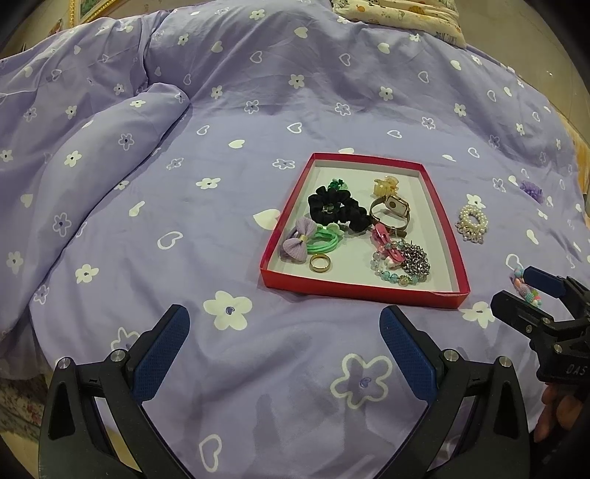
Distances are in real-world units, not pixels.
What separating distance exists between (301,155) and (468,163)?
40.5 cm

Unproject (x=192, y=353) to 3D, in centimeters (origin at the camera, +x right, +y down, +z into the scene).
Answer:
(-7.7, 9.3, 16.3)

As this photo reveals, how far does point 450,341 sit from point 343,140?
0.449 meters

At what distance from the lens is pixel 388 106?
0.480m

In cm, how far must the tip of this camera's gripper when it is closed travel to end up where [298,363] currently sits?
5.0

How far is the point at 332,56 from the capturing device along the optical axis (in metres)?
0.432

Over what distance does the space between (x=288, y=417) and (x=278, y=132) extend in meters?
0.526

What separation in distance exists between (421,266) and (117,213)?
478 millimetres

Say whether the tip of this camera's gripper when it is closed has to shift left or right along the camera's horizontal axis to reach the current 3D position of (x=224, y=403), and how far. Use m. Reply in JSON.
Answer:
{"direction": "left", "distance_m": 0.045}

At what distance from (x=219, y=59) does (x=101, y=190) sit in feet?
1.563

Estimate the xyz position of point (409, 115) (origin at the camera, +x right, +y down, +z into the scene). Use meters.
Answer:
(0.335, -0.340, 0.473)

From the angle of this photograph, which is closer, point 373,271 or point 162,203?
point 373,271

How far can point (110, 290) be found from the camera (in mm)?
221

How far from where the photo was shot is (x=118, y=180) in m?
0.406

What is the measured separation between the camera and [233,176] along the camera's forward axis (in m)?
0.388

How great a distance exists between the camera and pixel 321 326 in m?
0.158

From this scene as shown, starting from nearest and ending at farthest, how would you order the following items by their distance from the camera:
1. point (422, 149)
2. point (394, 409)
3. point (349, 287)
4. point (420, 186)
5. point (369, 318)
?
point (394, 409)
point (369, 318)
point (349, 287)
point (420, 186)
point (422, 149)

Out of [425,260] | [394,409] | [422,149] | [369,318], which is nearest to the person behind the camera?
[394,409]

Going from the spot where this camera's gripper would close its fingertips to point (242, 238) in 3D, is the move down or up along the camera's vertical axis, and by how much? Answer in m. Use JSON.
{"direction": "up", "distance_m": 0.040}

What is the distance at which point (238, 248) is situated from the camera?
0.267m

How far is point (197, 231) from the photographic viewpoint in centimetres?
29.0

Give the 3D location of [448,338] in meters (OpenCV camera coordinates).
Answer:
(0.136, 0.079, 0.139)

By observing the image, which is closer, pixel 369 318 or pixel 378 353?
pixel 378 353

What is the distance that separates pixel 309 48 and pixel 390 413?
0.696 meters

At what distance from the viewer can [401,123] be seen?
1.560 ft

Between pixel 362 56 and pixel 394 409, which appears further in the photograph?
pixel 362 56

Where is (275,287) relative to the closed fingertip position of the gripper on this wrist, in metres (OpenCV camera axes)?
(-0.009, 0.010, 0.093)
